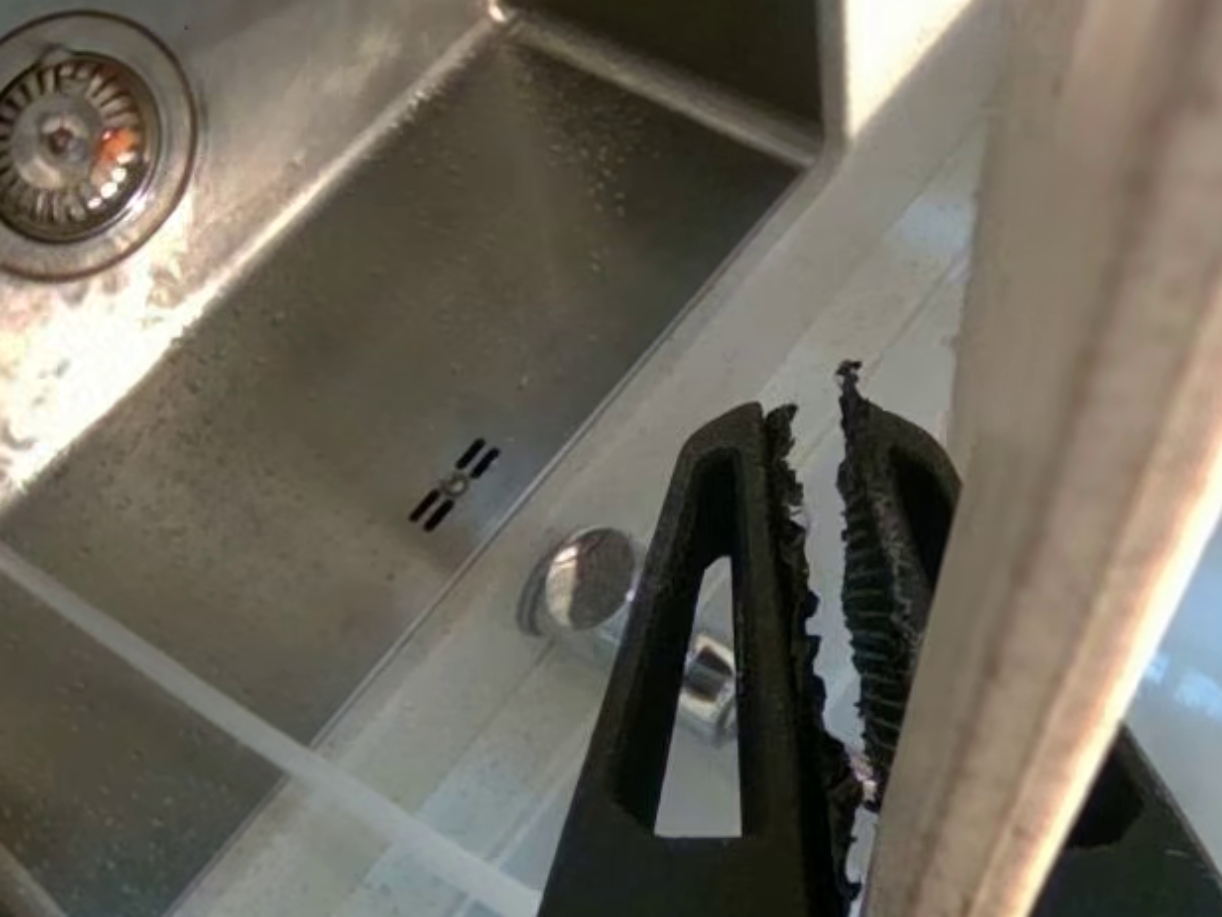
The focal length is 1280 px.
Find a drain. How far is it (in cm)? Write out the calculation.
Position in the image: (70, 120)
Endpoints: (67, 14), (67, 276)
Size in pixels = 276 - 14 = 262 px
Physical size ≈ 11.2 cm
Distance from the camera = focal length * physical size / size in pixels = 1280 * 11.2 / 262 = 54.7 cm
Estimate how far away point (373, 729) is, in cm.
53.4
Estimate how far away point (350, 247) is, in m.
0.636
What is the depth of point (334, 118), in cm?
64.0
